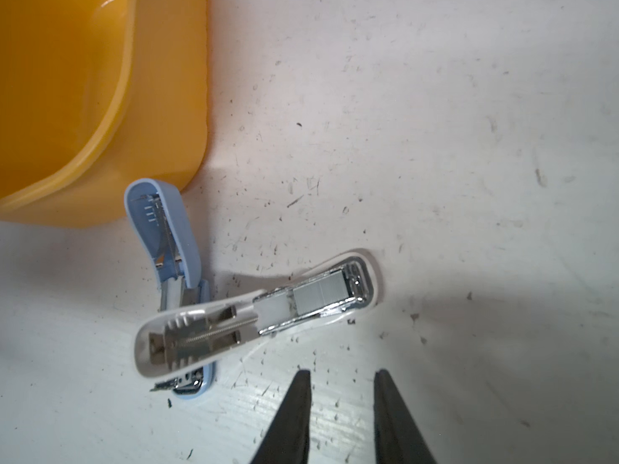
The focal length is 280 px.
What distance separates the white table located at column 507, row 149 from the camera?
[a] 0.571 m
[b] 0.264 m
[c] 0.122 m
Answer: [c] 0.122 m
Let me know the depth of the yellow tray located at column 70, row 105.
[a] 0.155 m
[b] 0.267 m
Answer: [b] 0.267 m
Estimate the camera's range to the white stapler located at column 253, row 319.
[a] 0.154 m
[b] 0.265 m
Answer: [a] 0.154 m
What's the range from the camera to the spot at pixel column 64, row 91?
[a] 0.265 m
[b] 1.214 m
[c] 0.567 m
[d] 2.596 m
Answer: [a] 0.265 m
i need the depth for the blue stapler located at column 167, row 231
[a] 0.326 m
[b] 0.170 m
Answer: [b] 0.170 m
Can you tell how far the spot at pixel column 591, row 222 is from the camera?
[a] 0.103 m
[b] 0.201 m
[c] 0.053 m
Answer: [a] 0.103 m
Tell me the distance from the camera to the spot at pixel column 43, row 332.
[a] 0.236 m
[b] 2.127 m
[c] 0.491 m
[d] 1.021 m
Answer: [a] 0.236 m
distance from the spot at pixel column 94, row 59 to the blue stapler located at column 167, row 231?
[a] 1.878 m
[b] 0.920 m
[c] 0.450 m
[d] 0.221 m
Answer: [d] 0.221 m
